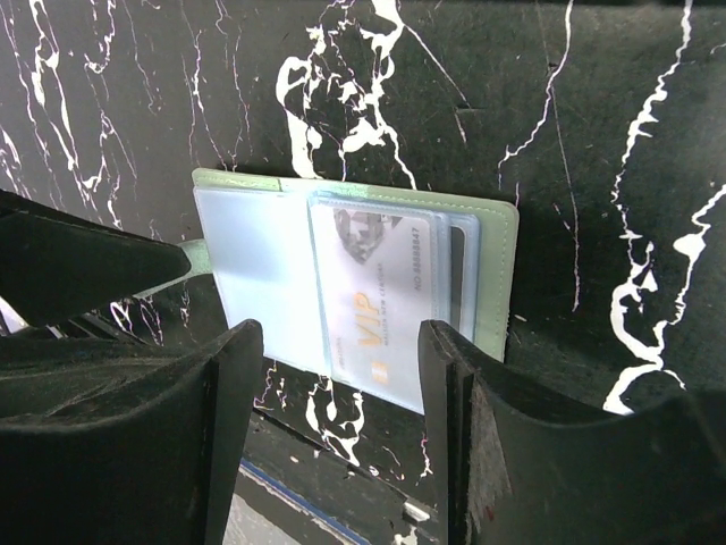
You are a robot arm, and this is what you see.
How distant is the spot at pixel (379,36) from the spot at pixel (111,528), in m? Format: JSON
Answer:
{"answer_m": 0.151}
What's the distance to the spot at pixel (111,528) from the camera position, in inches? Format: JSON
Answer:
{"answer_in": 2.4}
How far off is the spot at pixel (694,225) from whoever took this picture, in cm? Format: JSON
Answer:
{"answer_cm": 12.3}
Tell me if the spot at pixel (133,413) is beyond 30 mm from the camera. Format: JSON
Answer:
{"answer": true}
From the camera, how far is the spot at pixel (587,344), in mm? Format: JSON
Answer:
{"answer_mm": 154}
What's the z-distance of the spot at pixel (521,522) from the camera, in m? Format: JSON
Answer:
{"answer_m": 0.067}
